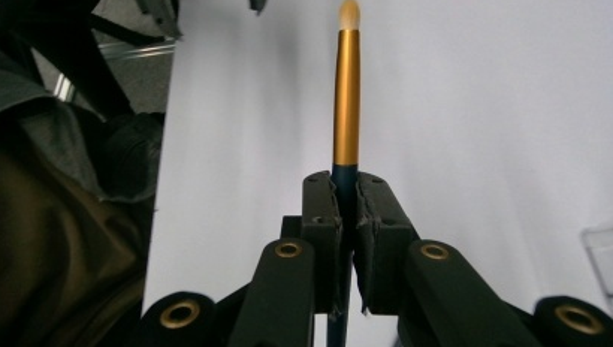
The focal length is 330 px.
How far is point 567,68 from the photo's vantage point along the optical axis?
27.3cm

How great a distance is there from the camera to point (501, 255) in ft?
0.722

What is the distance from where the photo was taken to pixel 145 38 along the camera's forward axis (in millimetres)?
1200

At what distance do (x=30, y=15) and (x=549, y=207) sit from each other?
1.817 ft

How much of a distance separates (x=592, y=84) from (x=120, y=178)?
45.4 centimetres

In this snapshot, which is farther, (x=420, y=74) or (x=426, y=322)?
(x=420, y=74)

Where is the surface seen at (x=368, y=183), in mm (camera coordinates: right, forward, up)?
(18, 92, -3)

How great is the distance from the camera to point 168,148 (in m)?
0.293

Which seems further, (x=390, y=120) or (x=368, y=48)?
(x=368, y=48)

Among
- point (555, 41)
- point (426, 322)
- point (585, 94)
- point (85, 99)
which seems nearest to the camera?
point (426, 322)

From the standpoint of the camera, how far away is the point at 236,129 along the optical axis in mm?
293

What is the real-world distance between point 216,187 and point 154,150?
0.444 ft

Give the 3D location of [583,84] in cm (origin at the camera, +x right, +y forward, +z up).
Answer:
(22.9, 26.4, 7.4)

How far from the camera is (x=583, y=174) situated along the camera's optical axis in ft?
0.770

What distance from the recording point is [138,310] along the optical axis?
35.1 centimetres

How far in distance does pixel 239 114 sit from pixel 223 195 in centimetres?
7.9

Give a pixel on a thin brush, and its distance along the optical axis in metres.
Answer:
(346, 90), 0.087 metres

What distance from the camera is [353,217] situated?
0.299 ft
